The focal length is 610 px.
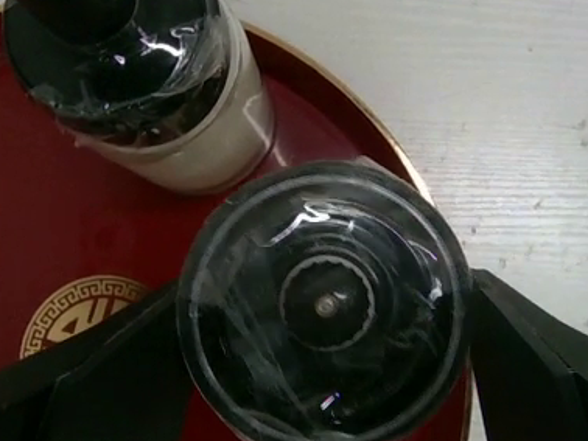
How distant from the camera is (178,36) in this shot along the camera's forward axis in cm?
15.8

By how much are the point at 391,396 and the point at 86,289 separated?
182 millimetres

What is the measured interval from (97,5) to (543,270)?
0.203 meters

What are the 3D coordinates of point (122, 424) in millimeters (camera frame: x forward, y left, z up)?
(103, 28, -33)

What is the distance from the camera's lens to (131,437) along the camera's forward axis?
0.107 m

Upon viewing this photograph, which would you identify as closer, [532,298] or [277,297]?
[277,297]

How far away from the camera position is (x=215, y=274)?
0.124 meters

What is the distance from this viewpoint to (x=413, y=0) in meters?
0.272

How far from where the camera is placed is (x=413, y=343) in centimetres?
12.1

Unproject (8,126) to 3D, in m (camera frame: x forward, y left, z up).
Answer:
(0.279, 0.125, 0.041)

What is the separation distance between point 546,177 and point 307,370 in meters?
0.182

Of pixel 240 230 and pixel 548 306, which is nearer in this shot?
pixel 240 230

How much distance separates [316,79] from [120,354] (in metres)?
0.171

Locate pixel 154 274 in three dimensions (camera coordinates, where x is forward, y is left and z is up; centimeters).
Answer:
(26.7, 5.8, -2.3)

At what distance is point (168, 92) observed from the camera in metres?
0.160

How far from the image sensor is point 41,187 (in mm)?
275

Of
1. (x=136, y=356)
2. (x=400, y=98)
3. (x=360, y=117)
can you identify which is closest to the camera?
(x=136, y=356)

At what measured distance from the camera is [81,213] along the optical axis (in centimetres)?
27.2

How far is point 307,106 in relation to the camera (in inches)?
10.42

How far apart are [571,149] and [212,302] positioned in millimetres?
200

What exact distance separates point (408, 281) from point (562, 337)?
1.35 inches

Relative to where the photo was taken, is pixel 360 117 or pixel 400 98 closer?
pixel 360 117

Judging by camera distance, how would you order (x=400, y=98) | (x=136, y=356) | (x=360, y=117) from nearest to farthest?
(x=136, y=356), (x=360, y=117), (x=400, y=98)
